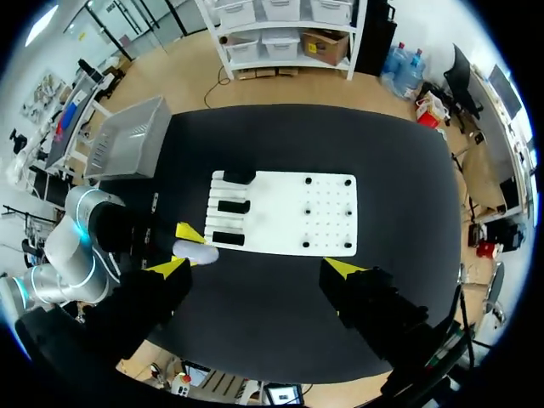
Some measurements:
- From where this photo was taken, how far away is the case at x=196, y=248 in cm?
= 18.9
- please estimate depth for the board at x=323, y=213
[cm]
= 31.9
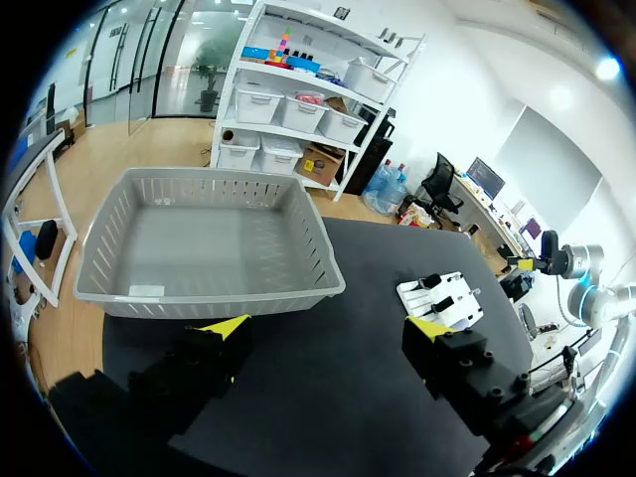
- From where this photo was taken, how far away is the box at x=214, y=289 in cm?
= 25.9
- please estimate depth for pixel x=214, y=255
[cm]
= 29.4
